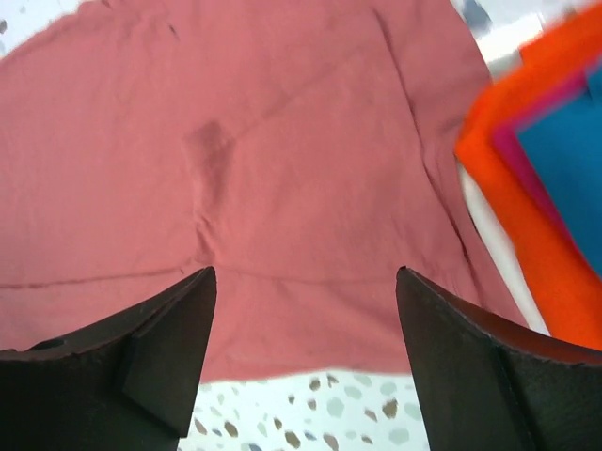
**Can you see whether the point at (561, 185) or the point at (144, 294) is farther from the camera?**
point at (144, 294)

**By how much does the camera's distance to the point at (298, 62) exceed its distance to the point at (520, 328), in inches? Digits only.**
6.8

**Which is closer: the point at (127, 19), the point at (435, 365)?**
point at (435, 365)

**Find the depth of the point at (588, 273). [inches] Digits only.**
7.1

